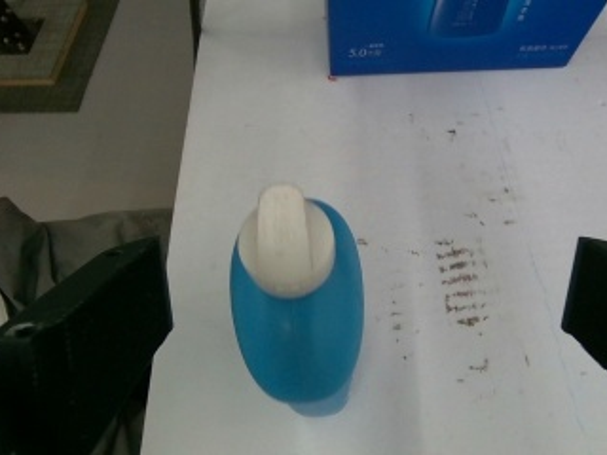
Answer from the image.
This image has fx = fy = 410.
- point (118, 67) behind the carton at (456, 33) (depth): 3.4 feet
- greater camera distance (point (29, 95), point (435, 99)): Point (29, 95)
- farther item, point (93, 29) vs point (78, 205): Point (93, 29)
